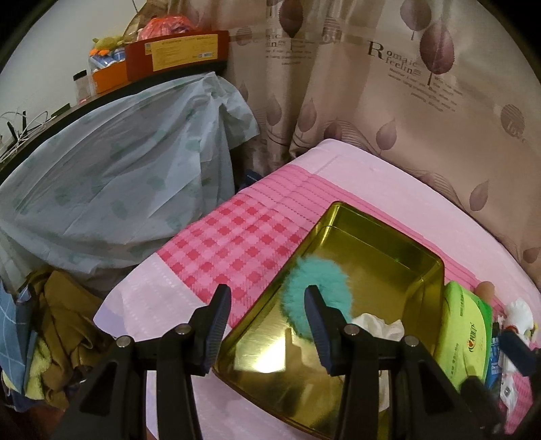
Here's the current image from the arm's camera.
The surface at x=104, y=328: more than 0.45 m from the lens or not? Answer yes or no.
no
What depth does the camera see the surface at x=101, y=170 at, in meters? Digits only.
0.418
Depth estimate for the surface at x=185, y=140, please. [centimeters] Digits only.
56.7
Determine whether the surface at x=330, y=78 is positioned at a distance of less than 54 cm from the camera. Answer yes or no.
yes
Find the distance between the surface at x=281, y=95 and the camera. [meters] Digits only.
0.437
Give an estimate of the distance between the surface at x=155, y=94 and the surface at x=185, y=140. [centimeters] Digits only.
18.4
